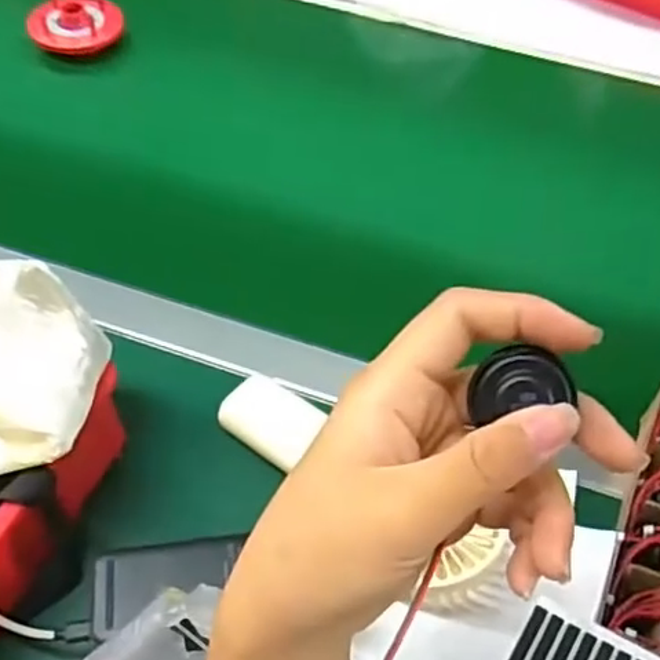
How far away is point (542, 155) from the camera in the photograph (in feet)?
3.355

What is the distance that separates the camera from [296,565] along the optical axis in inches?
8.43

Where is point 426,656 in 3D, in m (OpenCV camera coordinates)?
(0.053, 0.179, 0.403)

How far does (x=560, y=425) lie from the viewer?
0.212 metres

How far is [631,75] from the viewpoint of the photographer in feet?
2.582

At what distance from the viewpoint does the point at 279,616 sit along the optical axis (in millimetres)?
216

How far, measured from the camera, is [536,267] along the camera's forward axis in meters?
1.089

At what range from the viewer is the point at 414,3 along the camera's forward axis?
828 mm

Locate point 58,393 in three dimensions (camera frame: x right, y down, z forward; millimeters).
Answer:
(-138, 35, 403)

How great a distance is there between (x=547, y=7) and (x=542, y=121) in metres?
0.194

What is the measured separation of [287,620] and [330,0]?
2.438ft

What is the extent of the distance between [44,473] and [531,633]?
0.861ft

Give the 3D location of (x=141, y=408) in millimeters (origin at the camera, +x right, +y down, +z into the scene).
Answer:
(-122, 54, 508)

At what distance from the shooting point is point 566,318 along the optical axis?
22.3 cm

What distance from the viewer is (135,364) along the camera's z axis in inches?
22.09

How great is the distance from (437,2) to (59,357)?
1.921 feet
